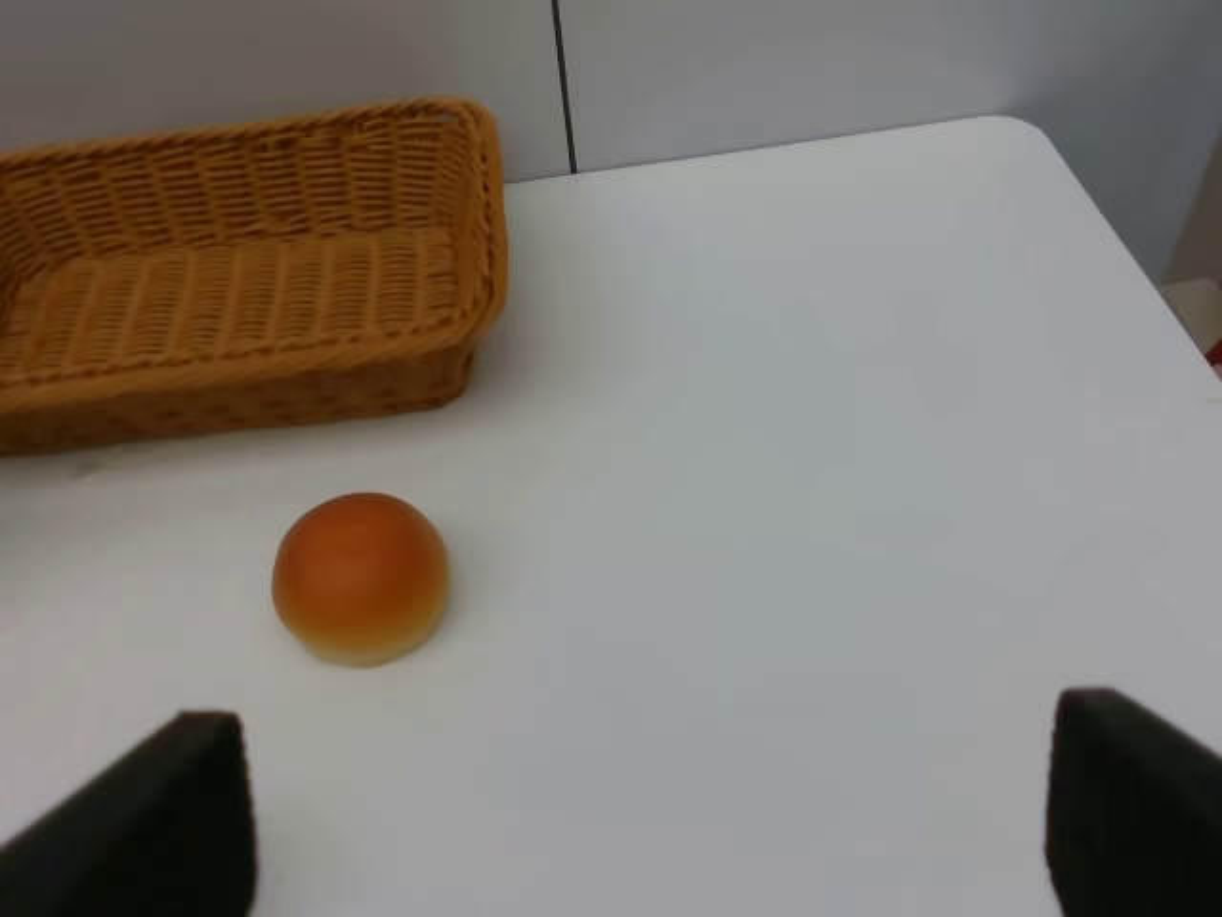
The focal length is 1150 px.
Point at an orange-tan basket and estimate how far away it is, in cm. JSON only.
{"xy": [230, 392], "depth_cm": 50.9}
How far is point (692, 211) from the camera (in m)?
0.63
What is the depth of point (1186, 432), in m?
0.49
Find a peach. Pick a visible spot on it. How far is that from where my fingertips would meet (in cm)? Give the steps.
Where the fingertips would meet: at (653, 762), depth ~ 12.0 cm
Peach: at (361, 577), depth ~ 42.2 cm
Forward = object depth - fingertip depth = 42.2 - 12.0 = 30.2 cm
Right of the fingertips ~ -9.5 cm
Down from the fingertips ~ 1.0 cm
Straight-line distance = sqrt(forward**2 + right**2 + down**2) = sqrt(30.2**2 + (-9.5)**2 + 1.0**2) = 31.7 cm
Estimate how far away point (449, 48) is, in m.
0.59
